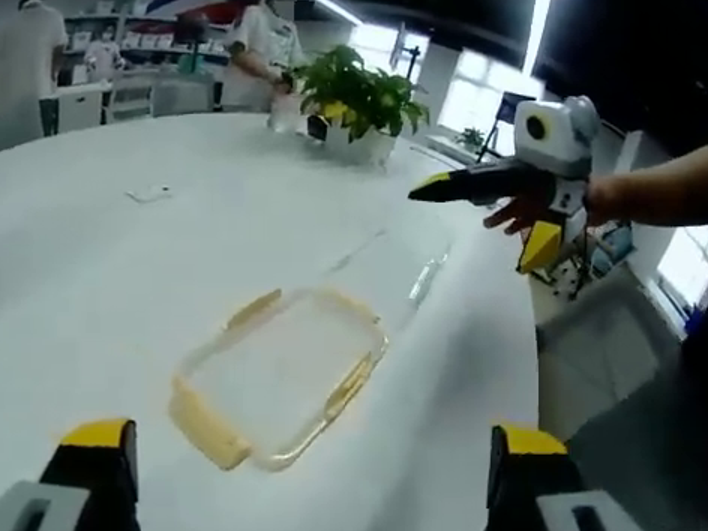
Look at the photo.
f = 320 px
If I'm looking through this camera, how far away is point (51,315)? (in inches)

7.1

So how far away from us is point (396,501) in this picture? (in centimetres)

17.0

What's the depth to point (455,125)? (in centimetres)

516.3

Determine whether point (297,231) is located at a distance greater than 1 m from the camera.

No.

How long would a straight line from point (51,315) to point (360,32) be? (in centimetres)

669.8

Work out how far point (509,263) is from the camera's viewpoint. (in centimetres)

62.2

